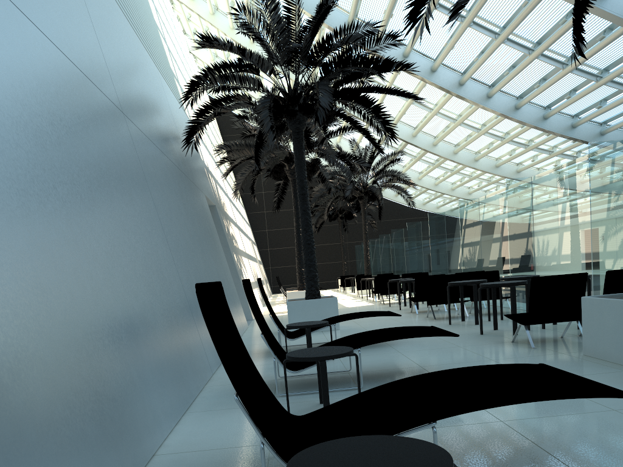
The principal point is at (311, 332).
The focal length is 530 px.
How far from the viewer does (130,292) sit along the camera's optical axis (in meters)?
4.30

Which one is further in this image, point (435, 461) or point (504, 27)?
point (504, 27)

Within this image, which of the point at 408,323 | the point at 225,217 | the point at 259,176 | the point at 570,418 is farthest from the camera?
the point at 259,176

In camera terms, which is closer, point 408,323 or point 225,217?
point 408,323

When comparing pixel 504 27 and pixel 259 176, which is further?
pixel 259 176

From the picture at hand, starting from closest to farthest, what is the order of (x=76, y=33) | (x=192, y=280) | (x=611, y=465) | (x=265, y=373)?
(x=611, y=465) < (x=76, y=33) < (x=265, y=373) < (x=192, y=280)

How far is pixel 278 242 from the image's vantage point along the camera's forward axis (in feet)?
115

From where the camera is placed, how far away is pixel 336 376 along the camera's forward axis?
588 cm

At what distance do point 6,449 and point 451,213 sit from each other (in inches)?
583

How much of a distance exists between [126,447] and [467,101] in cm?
1662

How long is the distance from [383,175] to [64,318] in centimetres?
2247

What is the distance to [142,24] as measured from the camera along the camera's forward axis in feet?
35.6

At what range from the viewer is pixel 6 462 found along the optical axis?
2044mm

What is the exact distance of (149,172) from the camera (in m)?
6.70

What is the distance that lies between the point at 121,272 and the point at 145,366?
794mm

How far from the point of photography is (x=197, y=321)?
21.9ft

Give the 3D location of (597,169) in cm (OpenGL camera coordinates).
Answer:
(405, 230, -751)

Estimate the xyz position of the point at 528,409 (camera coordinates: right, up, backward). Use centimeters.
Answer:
(163, -58, -398)

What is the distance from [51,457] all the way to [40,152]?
6.68 feet

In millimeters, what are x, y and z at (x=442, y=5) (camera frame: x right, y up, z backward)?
(3270, 8159, -13229)

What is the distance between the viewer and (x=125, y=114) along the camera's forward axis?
20.8ft

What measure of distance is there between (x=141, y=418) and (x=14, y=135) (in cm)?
190

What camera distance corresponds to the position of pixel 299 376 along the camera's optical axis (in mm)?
6005
